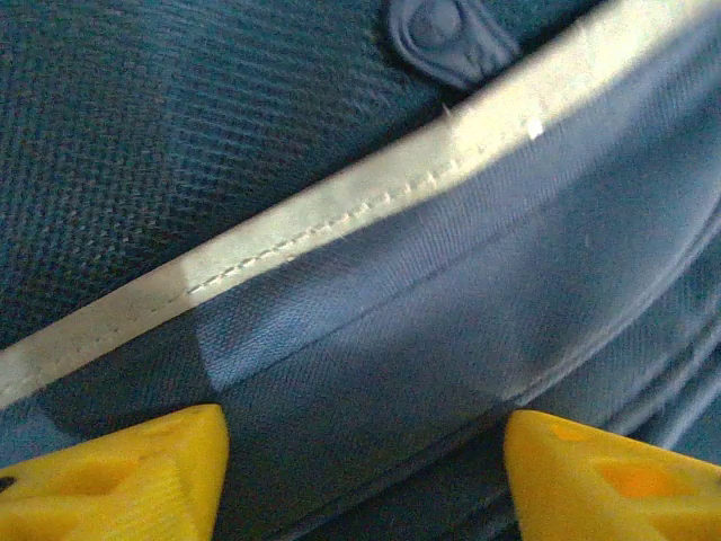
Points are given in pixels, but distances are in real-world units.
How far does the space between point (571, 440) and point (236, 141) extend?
0.264 ft

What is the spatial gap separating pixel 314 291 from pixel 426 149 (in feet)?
0.114

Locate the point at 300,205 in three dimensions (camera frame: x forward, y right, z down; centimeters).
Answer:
(8.5, -1.1, -1.3)

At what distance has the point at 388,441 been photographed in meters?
0.097

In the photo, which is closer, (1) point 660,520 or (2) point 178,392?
(1) point 660,520

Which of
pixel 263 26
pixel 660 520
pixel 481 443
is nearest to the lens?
pixel 660 520

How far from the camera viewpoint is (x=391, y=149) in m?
0.085

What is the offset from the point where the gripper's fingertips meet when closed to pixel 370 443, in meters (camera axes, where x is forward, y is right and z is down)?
(0.004, 0.001, 0.003)

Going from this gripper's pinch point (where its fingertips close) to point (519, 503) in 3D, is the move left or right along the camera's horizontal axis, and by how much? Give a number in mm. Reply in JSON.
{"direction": "right", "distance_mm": 31}

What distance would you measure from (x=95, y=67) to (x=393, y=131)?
0.181ft

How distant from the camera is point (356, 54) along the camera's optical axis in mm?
83

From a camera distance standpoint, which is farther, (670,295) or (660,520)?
(670,295)

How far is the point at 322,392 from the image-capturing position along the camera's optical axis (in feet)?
0.311

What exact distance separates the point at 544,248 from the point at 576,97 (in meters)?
0.031

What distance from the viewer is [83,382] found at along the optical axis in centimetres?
9.2

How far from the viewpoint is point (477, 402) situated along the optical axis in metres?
0.097

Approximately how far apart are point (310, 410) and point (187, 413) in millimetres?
25

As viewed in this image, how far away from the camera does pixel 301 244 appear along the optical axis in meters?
0.087

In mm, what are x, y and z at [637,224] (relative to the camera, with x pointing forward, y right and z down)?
(95, 60, -10)

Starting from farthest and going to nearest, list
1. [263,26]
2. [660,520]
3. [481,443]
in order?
[481,443]
[263,26]
[660,520]

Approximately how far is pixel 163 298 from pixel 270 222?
26 mm

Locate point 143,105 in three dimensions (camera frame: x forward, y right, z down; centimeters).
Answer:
(7.9, -3.8, -3.0)

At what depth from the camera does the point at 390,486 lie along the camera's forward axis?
10.0 cm

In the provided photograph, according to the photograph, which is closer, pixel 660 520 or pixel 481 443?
pixel 660 520

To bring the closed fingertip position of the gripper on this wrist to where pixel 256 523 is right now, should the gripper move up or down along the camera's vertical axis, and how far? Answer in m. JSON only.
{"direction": "down", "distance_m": 0.020}

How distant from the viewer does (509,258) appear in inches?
3.73

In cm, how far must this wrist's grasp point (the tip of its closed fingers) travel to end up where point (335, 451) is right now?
0.8
